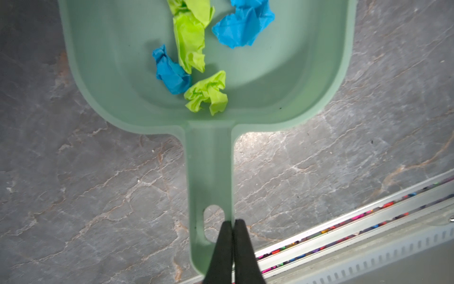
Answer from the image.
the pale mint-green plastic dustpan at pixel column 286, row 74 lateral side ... right
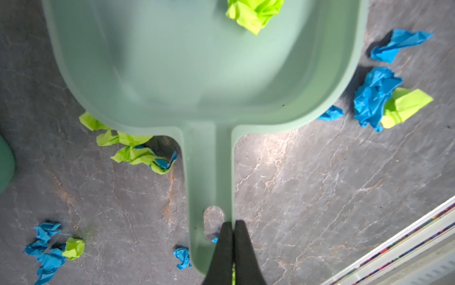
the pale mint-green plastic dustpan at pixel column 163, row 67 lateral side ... left
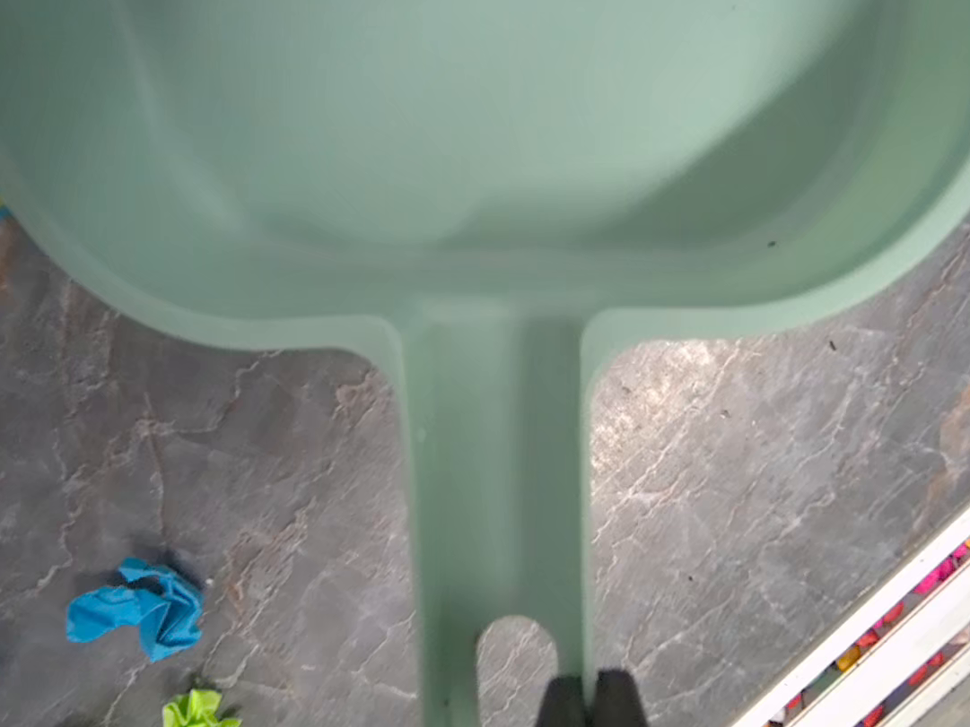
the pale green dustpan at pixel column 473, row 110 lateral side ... left
